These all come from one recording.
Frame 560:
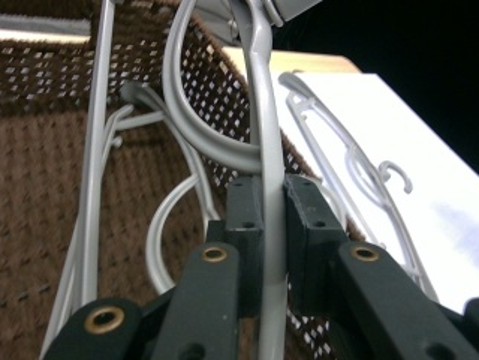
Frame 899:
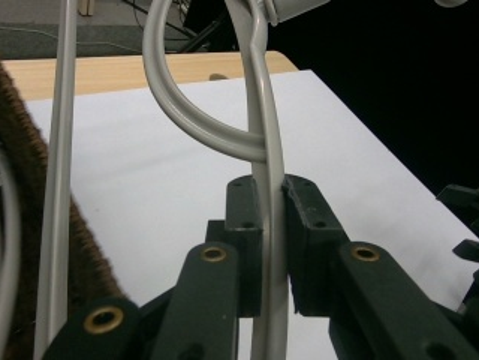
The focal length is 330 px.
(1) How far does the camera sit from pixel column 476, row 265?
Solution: Depth: 55.3 centimetres.
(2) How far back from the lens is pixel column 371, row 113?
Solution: 120.1 centimetres from the camera.
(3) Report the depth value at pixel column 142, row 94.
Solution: Roughly 45.4 centimetres from the viewpoint.
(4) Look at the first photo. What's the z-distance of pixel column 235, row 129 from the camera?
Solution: About 29.6 centimetres from the camera.
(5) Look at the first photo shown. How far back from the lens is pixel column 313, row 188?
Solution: 10.1 centimetres from the camera.
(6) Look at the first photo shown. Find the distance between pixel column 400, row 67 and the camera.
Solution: It's 125.1 centimetres away.
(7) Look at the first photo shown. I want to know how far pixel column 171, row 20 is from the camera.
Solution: About 32.8 centimetres.
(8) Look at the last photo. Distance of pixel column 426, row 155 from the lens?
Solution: Estimated at 114.2 centimetres.
